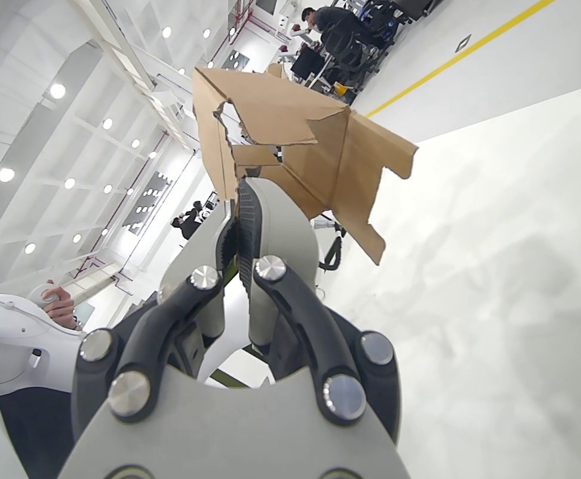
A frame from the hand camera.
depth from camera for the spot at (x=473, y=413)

31.2 cm

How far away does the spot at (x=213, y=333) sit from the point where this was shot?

9.1 cm

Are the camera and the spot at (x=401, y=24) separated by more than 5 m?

no

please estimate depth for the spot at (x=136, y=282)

560.4 cm

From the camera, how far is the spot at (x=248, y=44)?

560.5 cm

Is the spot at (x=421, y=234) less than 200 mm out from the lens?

no

